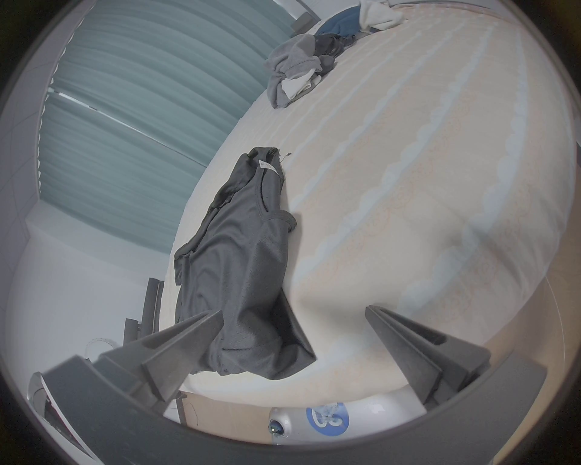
**please estimate depth for the point at column 155, row 217
a: 1.047 meters b: 1.656 meters c: 0.662 meters**
b

**Find the distance between the point at column 268, row 313 and the camera.
a: 0.133 meters b: 0.236 meters c: 0.420 meters**
a

**Which one is more distant from the lens: the point at column 326, row 183 or the point at column 346, row 246?
a: the point at column 326, row 183 b: the point at column 346, row 246**
a

**Could you tell me how far apart the point at column 379, row 353 and the point at column 155, row 217 really are?
a: 4.746 meters b: 2.417 meters c: 1.231 meters**
b

